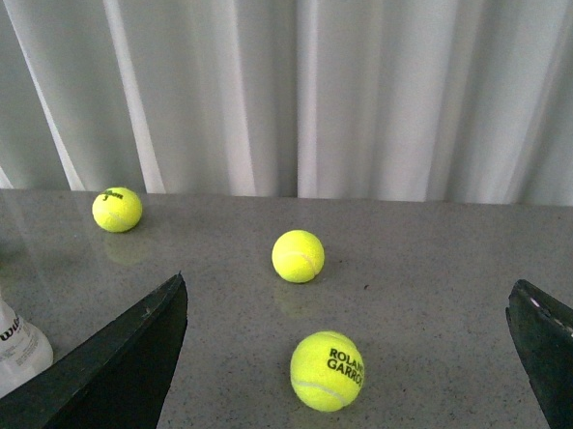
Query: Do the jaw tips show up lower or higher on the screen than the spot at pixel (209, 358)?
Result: higher
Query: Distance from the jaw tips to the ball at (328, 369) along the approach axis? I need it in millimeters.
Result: 134 millimeters
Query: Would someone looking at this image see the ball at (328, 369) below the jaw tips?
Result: yes
